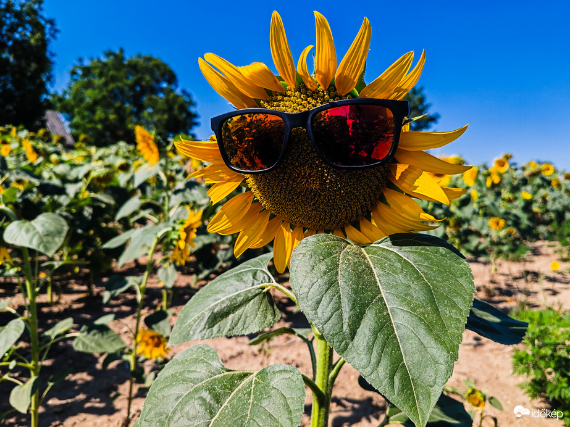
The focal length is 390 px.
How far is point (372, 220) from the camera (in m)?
0.310
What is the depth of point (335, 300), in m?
0.220
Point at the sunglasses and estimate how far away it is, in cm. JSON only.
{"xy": [324, 130], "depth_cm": 27.9}
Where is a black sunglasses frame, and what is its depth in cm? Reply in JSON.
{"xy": [307, 124], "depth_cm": 27.6}
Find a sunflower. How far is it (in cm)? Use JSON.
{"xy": [303, 169], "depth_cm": 29.1}
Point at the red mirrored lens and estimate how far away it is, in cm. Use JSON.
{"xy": [354, 134], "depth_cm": 27.9}
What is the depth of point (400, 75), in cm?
27.8
